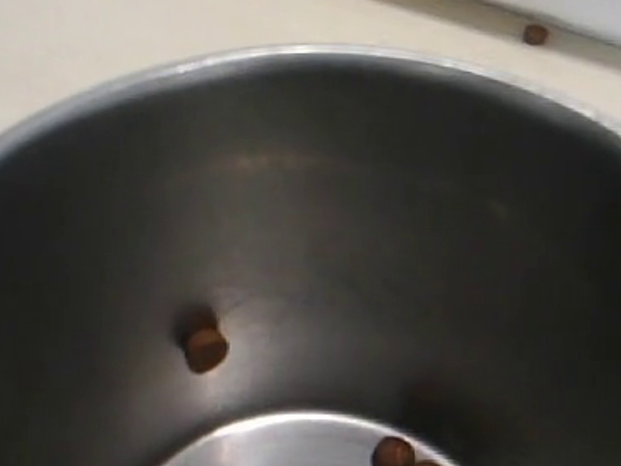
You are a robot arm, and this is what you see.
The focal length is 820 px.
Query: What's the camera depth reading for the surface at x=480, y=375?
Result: about 12.3 cm
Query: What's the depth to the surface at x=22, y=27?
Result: about 34.5 cm
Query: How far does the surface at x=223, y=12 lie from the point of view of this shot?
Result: about 35.2 cm
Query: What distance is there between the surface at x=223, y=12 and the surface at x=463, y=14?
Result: about 10.2 cm
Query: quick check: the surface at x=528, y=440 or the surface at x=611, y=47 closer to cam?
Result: the surface at x=528, y=440
